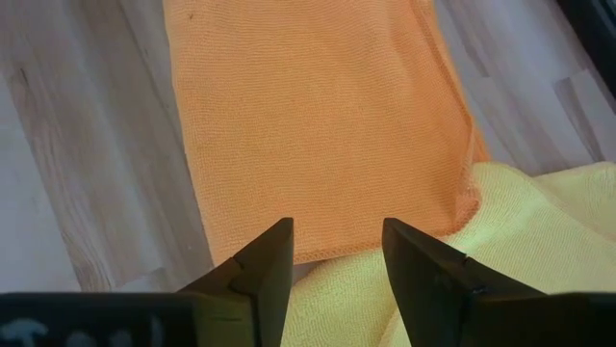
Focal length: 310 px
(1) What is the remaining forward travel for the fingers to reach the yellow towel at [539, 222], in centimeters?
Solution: 8.8cm
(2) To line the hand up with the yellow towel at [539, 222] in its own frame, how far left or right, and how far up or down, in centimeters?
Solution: right 14.3cm, then down 4.6cm
